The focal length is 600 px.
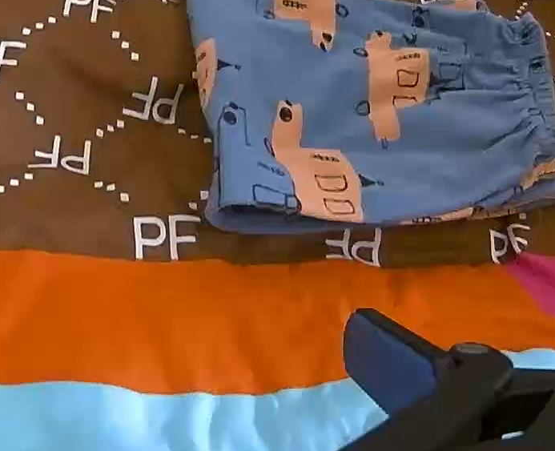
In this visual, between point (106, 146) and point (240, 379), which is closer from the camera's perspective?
point (240, 379)

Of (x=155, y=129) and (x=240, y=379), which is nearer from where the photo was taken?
(x=240, y=379)

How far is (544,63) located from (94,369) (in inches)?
11.90

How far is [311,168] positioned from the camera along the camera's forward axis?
0.291 meters

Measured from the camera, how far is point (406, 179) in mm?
301

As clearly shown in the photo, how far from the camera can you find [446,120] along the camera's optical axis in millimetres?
318

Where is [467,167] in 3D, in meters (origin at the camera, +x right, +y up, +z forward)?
(0.104, 0.029, 0.309)

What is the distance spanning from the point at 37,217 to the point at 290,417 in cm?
15.0

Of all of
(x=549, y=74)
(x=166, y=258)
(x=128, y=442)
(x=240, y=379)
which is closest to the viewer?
(x=128, y=442)

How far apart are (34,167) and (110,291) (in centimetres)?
8.5

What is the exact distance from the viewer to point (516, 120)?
0.319 m

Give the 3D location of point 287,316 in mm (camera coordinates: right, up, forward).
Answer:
(5, -41, 269)

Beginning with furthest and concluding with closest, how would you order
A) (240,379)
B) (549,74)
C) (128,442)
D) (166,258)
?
(549,74) → (166,258) → (240,379) → (128,442)

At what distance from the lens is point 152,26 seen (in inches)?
13.63

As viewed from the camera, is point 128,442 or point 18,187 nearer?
point 128,442

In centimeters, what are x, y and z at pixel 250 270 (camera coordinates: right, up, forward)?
(-1.3, -2.2, 28.5)

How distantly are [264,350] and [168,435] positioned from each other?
6.0cm

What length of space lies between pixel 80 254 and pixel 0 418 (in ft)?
0.304

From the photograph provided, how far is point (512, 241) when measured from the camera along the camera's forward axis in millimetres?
327

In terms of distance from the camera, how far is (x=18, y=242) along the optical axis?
25.6 cm

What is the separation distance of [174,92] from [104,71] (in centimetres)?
4.4

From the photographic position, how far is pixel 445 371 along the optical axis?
0.099 metres

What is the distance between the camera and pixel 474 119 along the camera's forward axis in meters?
0.320
